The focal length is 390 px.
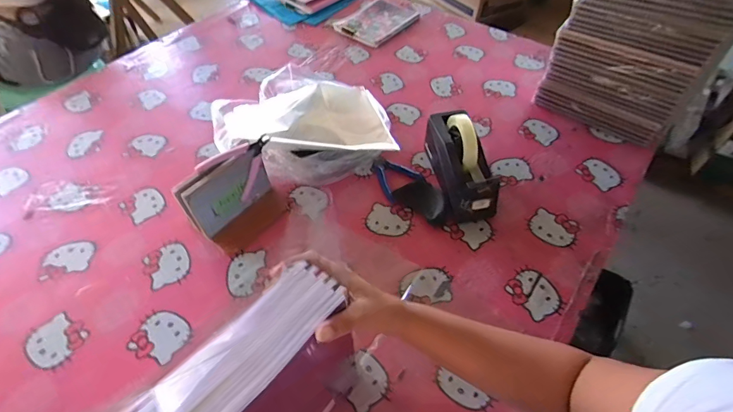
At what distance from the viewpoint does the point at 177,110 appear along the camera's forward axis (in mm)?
912

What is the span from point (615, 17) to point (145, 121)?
3.215 ft

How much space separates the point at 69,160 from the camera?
81.8 cm

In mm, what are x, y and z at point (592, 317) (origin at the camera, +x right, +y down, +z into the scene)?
(709, 349, 1223)

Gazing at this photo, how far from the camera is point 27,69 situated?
134.5 centimetres

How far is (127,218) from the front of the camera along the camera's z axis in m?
0.723

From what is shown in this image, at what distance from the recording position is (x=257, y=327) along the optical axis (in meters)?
0.338

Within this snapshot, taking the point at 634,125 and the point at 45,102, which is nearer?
the point at 634,125

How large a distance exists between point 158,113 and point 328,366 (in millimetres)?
707

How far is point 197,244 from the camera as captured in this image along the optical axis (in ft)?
2.250

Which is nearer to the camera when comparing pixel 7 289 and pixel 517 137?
pixel 7 289

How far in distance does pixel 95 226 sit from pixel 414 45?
0.855 m

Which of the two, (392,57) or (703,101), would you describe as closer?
(392,57)

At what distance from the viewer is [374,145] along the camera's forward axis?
2.515 ft

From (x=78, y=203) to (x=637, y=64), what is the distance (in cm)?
109.1

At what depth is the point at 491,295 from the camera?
622 mm

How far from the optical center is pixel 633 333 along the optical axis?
1.392 meters

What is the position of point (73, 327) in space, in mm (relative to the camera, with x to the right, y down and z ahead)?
(-443, 183, 601)

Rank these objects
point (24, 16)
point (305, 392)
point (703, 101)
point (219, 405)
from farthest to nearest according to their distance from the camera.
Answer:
point (703, 101) → point (24, 16) → point (305, 392) → point (219, 405)

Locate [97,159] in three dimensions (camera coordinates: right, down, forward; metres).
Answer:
(-0.554, -0.096, 0.818)

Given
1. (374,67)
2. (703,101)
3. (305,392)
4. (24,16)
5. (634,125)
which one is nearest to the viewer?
(305,392)

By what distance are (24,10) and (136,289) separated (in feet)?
3.824

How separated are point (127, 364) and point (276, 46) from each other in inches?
32.87
